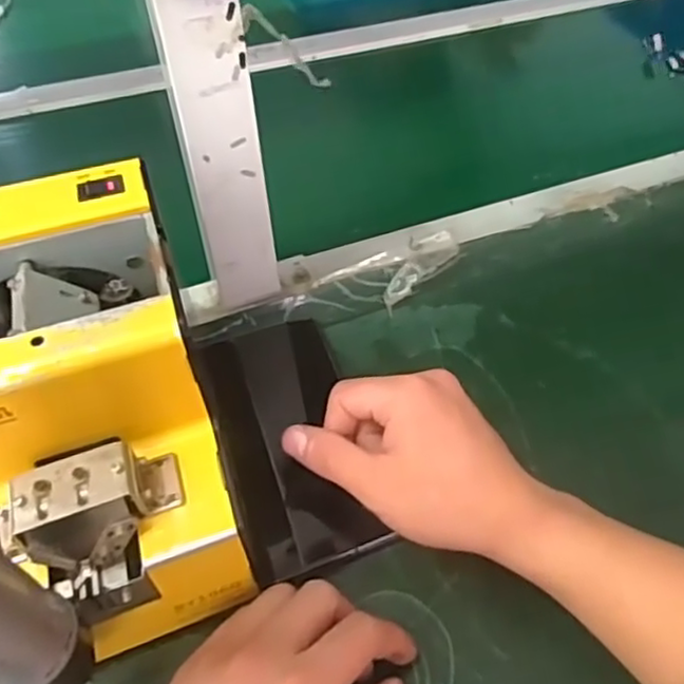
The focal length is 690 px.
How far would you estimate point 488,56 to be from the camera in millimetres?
1151

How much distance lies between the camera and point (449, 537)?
1.079 feet

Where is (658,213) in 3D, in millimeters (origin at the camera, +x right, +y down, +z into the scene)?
(250, -101, 512)

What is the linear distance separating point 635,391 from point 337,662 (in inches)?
9.76

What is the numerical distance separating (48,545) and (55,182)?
0.16 meters

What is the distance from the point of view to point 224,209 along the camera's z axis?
0.41 meters

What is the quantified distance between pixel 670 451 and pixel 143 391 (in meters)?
0.29

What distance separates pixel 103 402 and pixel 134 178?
11.2 cm

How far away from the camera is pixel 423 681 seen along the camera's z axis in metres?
0.33

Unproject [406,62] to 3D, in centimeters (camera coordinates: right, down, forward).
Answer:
(11.6, -49.8, 117.0)

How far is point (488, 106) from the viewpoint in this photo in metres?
1.21

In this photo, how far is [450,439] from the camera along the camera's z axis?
0.33m

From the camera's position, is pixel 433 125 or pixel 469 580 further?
pixel 433 125

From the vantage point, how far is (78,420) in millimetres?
304

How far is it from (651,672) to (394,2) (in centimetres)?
99.9

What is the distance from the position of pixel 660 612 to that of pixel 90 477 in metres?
0.24

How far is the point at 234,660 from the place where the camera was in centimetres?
29.2

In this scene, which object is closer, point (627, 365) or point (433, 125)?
point (627, 365)

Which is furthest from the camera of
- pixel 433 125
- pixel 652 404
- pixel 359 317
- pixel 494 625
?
pixel 433 125

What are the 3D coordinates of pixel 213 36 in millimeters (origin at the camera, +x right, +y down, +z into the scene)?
(-62, -150, 330)

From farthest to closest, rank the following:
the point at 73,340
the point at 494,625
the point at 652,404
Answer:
1. the point at 652,404
2. the point at 494,625
3. the point at 73,340

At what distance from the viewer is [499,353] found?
1.475 ft
